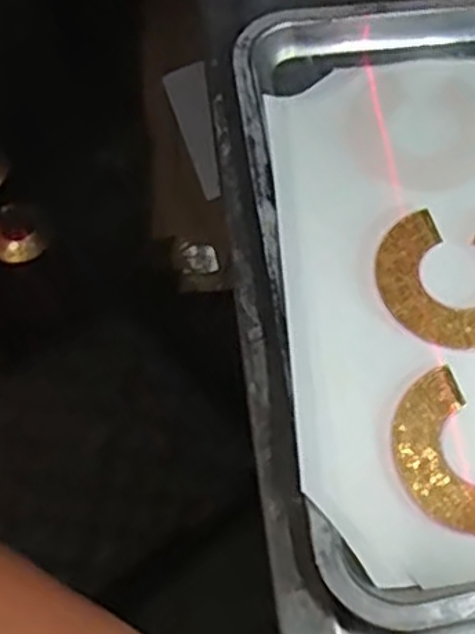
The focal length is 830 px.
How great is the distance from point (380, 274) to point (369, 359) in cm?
5.1

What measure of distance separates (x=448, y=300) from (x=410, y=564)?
0.442 ft

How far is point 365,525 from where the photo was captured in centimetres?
34.6

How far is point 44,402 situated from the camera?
3.623 feet

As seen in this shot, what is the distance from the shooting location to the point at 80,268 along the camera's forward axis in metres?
1.028

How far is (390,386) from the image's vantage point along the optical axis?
0.383 meters

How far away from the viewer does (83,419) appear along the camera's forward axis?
112.0cm

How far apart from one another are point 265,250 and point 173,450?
2.359 ft

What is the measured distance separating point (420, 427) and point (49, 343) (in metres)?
0.768

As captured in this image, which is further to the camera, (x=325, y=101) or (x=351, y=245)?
(x=325, y=101)

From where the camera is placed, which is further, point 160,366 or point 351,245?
point 160,366

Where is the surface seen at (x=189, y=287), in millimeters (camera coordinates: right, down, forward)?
(-62, -39, 1167)

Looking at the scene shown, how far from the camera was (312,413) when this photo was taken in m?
0.363

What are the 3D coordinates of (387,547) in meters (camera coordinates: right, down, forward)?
(0.064, 0.098, 0.344)

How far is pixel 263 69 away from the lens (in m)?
0.469

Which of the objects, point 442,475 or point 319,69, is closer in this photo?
point 442,475

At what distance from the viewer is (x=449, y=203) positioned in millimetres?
435

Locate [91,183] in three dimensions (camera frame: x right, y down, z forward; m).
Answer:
(-0.196, -0.184, 1.181)

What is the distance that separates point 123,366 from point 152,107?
1.263ft

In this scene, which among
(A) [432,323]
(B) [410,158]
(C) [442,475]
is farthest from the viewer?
(B) [410,158]

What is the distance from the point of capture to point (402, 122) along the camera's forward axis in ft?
1.509

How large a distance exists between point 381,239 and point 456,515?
14.8 cm

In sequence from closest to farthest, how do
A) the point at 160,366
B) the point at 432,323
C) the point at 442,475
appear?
the point at 442,475
the point at 432,323
the point at 160,366
